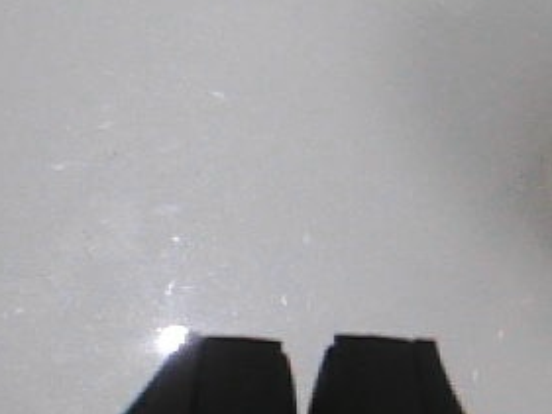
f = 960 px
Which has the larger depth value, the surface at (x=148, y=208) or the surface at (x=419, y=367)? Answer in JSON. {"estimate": "surface at (x=148, y=208)"}
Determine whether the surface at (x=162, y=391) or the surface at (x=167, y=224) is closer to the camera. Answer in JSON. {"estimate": "surface at (x=162, y=391)"}
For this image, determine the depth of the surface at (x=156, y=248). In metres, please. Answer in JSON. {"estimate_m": 0.395}
